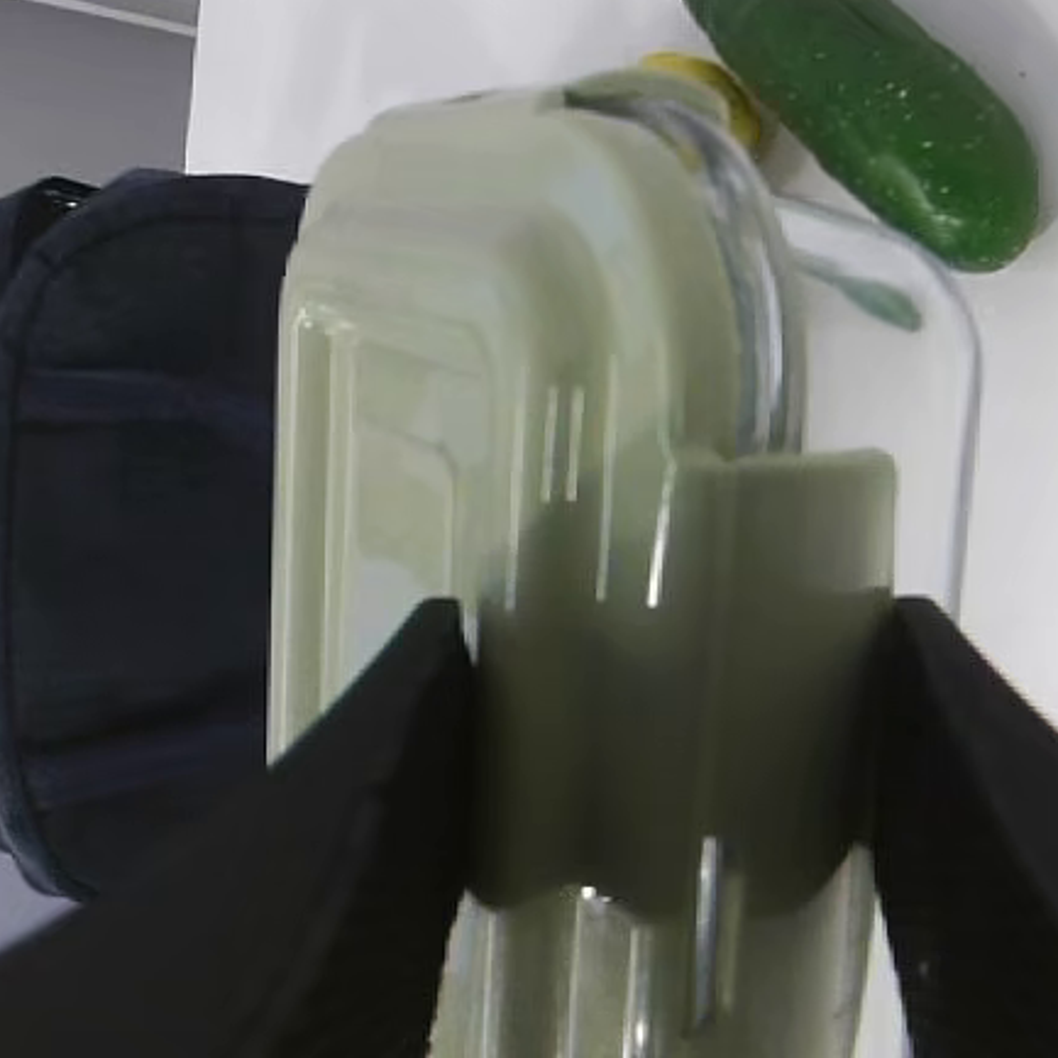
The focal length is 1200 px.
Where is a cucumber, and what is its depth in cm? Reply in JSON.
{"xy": [885, 106], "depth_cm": 31.0}
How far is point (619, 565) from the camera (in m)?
0.103
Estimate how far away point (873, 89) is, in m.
0.315
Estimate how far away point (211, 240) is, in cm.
40.4
